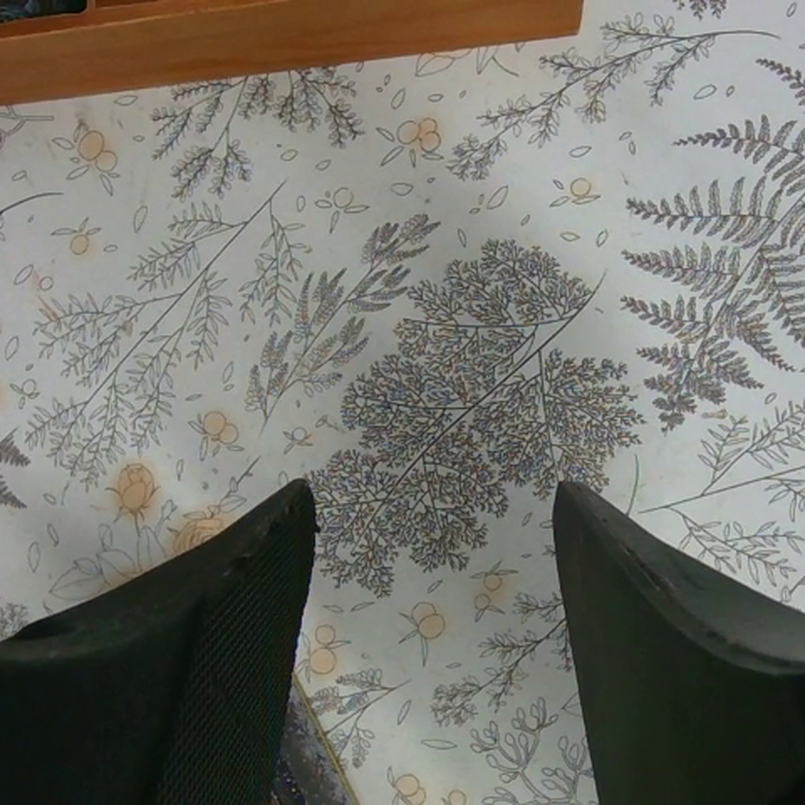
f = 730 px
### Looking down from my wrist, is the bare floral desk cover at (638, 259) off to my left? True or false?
false

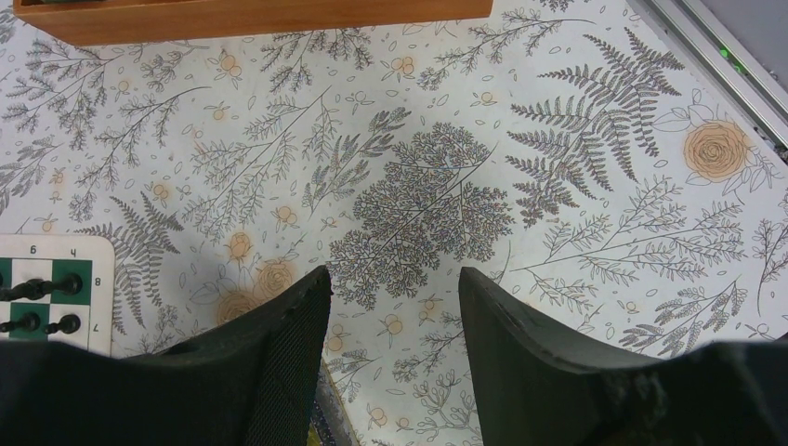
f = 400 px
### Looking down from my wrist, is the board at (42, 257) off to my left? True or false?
true

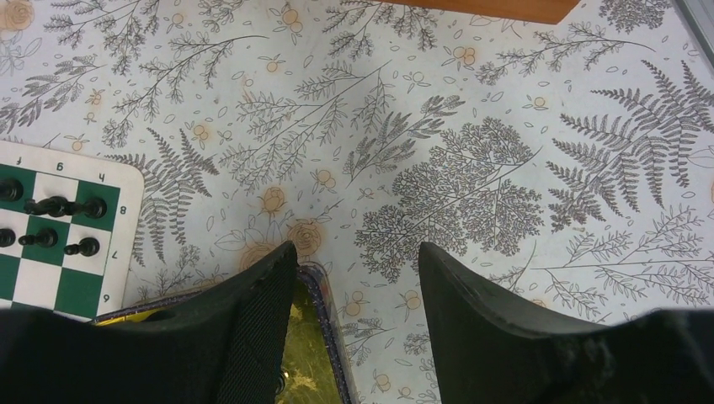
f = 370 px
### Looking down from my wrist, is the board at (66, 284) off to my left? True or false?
true

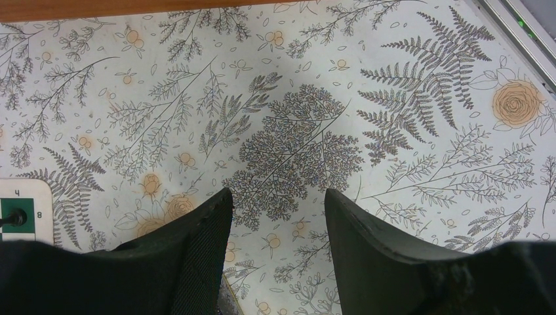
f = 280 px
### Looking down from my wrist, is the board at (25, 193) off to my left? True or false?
true

